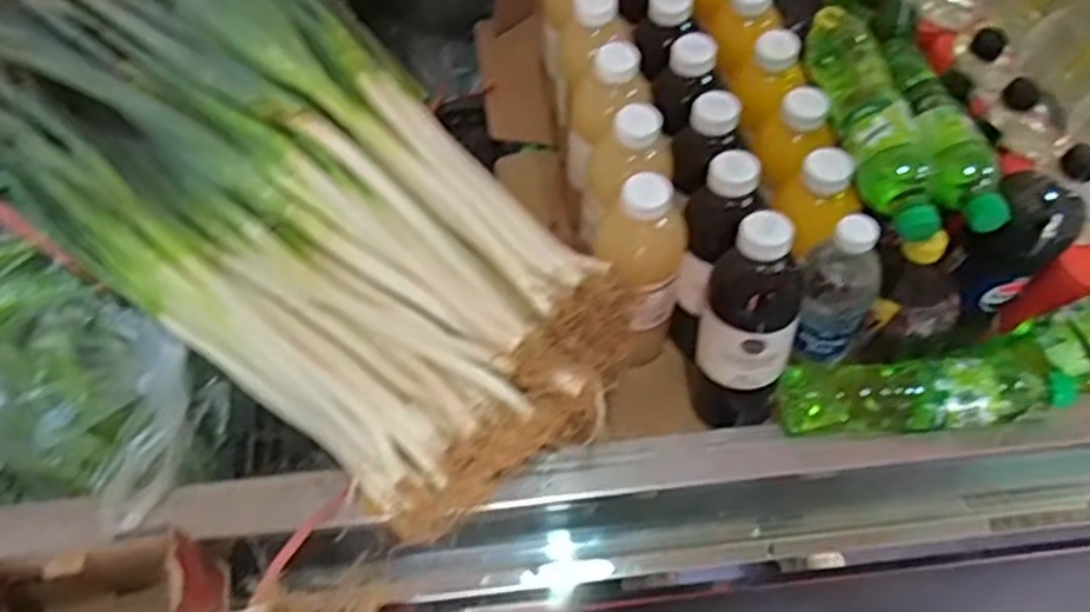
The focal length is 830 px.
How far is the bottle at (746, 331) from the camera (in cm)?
74.8
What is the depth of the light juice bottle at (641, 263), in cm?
78.9
